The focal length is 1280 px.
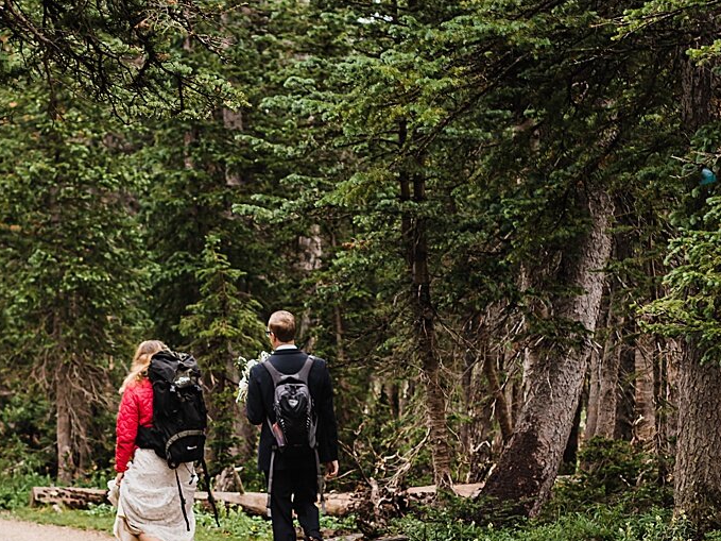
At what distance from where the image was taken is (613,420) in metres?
20.6

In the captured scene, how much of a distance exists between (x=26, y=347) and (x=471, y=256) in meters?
12.1

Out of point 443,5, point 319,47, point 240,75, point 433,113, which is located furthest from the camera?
point 240,75

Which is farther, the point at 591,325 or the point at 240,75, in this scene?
the point at 240,75

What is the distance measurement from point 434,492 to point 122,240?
31.7ft

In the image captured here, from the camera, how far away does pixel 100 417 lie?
2707 centimetres

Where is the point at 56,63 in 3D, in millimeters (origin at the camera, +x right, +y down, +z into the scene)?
(-2643, -1794, 11058)

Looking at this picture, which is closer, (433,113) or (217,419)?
(433,113)

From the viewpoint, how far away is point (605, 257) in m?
14.8

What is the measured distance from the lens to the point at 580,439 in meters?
22.8

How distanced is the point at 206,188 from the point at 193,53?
442 inches

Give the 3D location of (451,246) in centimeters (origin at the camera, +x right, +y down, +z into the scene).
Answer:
(103, -27, 1469)

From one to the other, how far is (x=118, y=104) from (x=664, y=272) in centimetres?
565

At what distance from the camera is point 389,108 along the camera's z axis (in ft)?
38.0

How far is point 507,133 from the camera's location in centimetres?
1318

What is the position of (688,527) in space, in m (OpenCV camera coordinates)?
(3.09, 2.43, 12.11)

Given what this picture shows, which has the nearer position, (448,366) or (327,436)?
(327,436)

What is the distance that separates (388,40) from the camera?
14.0 meters

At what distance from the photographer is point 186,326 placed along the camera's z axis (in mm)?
21709

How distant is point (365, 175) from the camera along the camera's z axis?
1383 cm

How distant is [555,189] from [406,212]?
2.78m

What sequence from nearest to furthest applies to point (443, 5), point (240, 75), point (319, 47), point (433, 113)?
point (433, 113)
point (443, 5)
point (319, 47)
point (240, 75)

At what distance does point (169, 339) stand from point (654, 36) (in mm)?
14077
